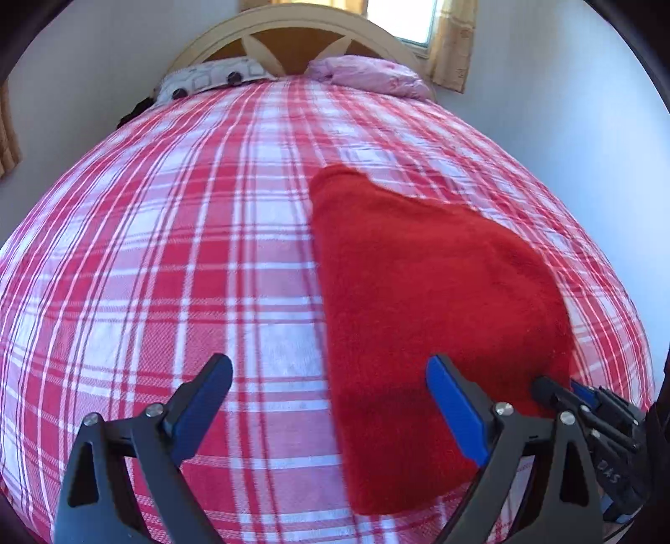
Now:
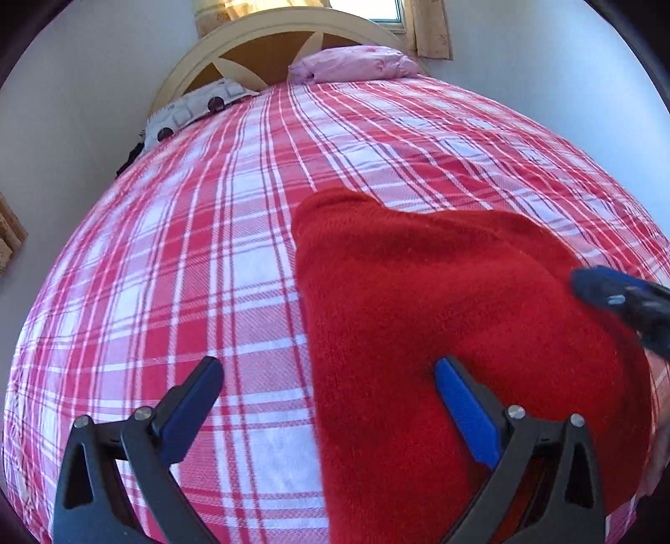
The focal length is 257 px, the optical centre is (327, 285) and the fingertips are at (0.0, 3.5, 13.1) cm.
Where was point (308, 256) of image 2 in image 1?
[324, 207]
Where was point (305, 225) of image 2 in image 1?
[321, 187]
